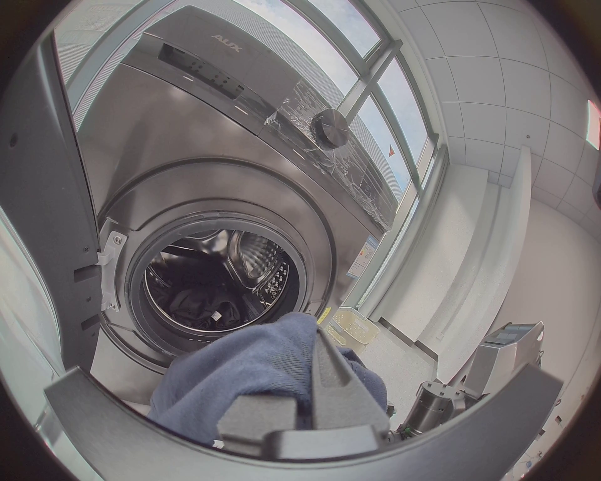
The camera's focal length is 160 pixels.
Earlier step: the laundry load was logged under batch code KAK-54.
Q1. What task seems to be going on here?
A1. A gripper seems to be loading or unloading laundry at a front-loading washing machine.

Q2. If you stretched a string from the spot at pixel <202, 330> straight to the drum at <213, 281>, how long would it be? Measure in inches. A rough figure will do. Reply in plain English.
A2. A string stretched from the spot at pixel <202, 330> to the drum at <213, 281> would measure 7 inches.

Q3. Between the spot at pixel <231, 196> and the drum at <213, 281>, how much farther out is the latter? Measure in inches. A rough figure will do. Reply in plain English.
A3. The depth of the drum at <213, 281> minus the depth of the spot at pixel <231, 196> comes out to 11 inches.

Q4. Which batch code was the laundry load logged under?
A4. Batch code KAK-54

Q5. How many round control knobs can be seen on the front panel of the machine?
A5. There is one round knob on the panel.

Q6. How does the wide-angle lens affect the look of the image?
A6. It gives a strong fisheye distortion that makes straight lines look curved, with dark corners.

